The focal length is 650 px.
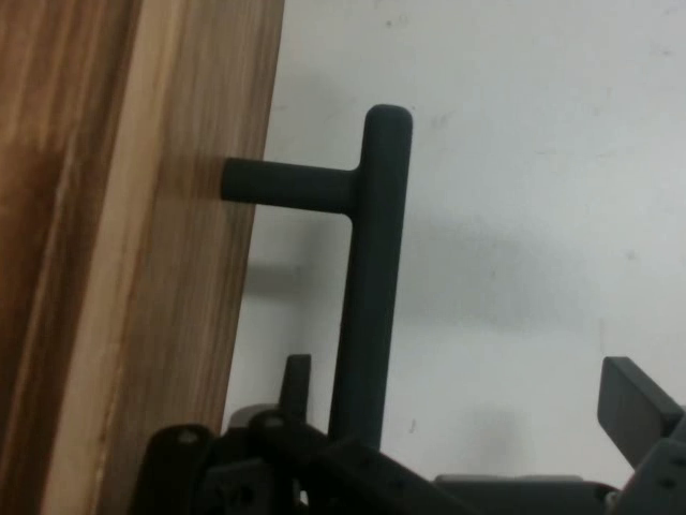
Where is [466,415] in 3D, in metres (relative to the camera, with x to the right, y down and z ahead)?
(0.049, 0.063, 0.258)

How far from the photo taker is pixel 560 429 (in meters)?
0.26

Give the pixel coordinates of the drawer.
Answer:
(130,258)

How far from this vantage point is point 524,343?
261 millimetres

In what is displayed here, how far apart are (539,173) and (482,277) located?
5.0cm

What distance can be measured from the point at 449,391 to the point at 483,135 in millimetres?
107

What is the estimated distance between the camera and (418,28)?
0.934 feet

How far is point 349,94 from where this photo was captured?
0.28 metres

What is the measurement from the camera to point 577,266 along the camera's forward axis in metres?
0.26

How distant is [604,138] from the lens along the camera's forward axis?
0.888 feet

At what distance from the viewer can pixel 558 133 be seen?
272mm

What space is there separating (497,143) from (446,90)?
32mm

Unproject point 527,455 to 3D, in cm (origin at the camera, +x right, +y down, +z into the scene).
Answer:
(7.2, 7.7, 25.4)

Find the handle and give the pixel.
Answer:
(371, 291)

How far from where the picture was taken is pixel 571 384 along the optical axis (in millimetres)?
258

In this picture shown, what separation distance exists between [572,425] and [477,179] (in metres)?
0.10
